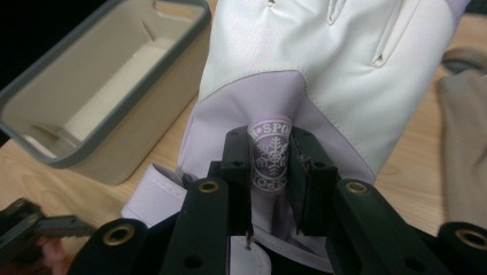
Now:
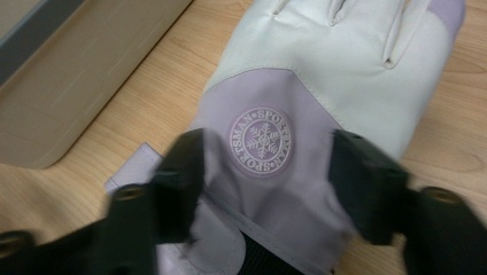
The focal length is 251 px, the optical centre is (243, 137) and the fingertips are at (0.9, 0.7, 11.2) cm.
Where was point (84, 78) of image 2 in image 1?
[150, 123]
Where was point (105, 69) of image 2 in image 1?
[162, 116]
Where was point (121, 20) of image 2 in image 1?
[175, 85]
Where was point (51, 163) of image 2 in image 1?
[121, 181]
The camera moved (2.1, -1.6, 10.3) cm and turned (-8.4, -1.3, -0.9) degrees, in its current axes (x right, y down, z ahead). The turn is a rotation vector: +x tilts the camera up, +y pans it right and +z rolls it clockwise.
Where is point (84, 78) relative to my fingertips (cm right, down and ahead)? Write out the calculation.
In image 1: (150, 123)
Lens distortion: small
Corrected for the turn = (150, 123) rotated by (8.4, 1.3, 0.9) degrees = (155, 84)
Disparity in x = 155 - 84 = 71 px
Pixels from centre = 155 - 243 = -88 px
Depth = (focal length × move right - pixels from centre × move ahead) / disparity = (251 × 2.1 - (-88) × 10.3) / 71 = (527.1 - (-906.4)) / 71 = 1433.5 / 71 = 20.2 cm
Right of the camera ≈ -13.0 cm
Down from the camera ≈ -4.8 cm
From the fingertips = (right, down, depth) - fingertips = (-13.0, -4.8, 20.2) - (0.9, 0.7, 11.2) = (-13.9, -5.5, 9.0) cm
Would closing now pinch that exact spot? no
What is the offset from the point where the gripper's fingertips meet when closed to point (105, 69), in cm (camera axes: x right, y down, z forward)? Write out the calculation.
In image 1: (162, 116)
Lens distortion: small
Corrected for the turn = (162, 116) rotated by (8.4, 1.3, 0.9) degrees = (167, 77)
Disparity in x = 167 - 105 = 62 px
Pixels from centre = 167 - 243 = -76 px
Depth = (focal length × move right - pixels from centre × move ahead) / disparity = (251 × 2.1 - (-76) × 10.3) / 62 = (527.1 - (-782.8)) / 62 = 1309.9 / 62 = 21.1 cm
Right of the camera = (x - centre x) × depth / focal length = (105 - 243) × 21.1 / 251 = -11.6 cm
Down from the camera = (y - centre y) × depth / focal length = (69 - 137) × 21.1 / 251 = -5.7 cm
From the fingertips = (right, down, depth) - fingertips = (-11.6, -5.7, 21.1) - (0.9, 0.7, 11.2) = (-12.5, -6.4, 9.9) cm
Would closing now pinch that exact spot? no
